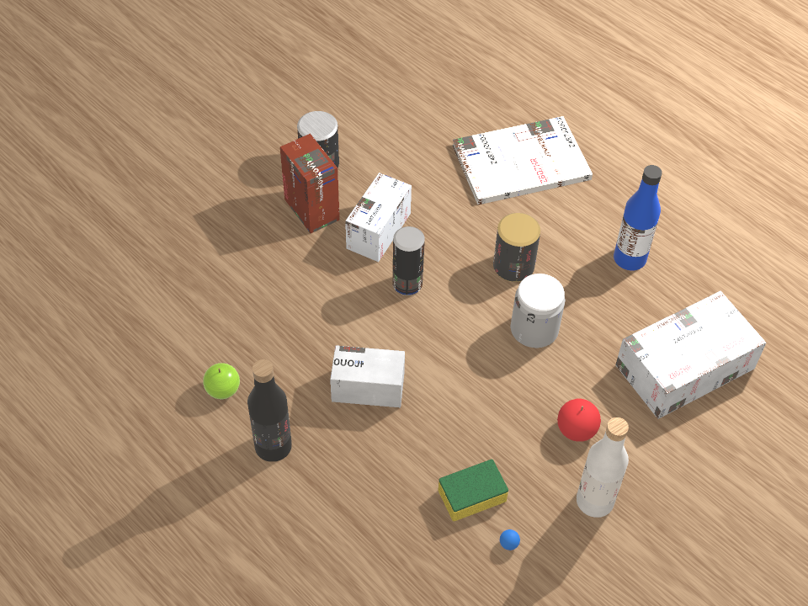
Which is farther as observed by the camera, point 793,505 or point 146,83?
point 146,83

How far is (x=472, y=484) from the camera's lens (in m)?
1.957

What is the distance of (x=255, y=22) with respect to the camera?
2.616 m

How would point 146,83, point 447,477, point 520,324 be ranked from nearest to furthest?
point 447,477
point 520,324
point 146,83

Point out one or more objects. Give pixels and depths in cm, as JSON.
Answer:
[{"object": "can", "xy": [516, 247], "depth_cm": 215.1}, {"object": "sponge", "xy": [473, 490], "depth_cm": 195.1}]

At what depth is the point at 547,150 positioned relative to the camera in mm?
2399

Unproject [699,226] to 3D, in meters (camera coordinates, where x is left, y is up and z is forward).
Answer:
(-0.543, 0.140, 2.317)

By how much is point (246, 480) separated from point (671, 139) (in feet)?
3.508

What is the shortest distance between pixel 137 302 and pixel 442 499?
0.645 metres

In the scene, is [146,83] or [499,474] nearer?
[499,474]

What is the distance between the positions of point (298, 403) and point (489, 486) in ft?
1.156

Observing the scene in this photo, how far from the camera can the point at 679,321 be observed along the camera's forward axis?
6.870ft

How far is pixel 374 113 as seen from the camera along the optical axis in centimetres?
247.1

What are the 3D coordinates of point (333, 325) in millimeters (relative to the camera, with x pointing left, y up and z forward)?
(121, -38, 2175)

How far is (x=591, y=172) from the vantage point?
236.8cm

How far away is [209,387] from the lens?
2.050 meters

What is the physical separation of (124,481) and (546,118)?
1077mm

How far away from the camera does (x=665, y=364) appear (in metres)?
2.044
